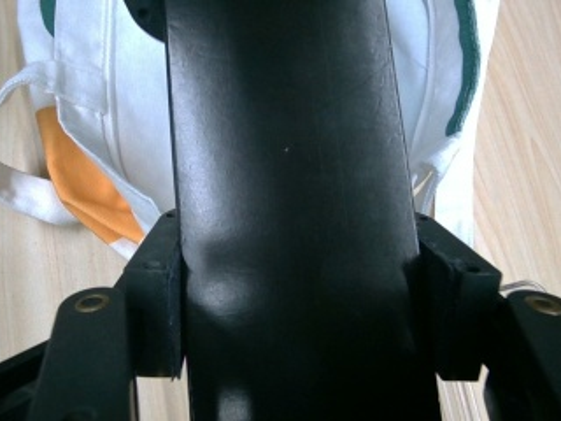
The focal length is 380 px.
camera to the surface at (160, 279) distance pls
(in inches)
It's roughly 2.7 inches from the lens.
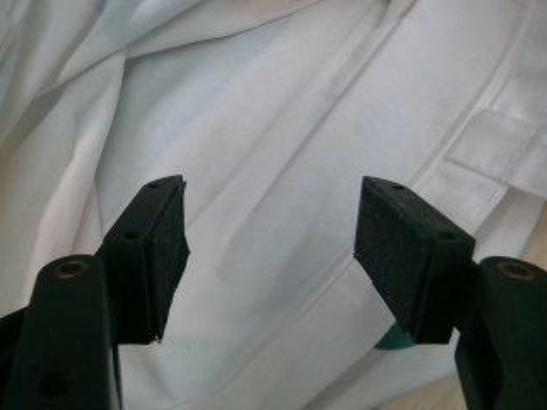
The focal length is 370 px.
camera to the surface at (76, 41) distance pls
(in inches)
It's roughly 7.0 inches from the lens.
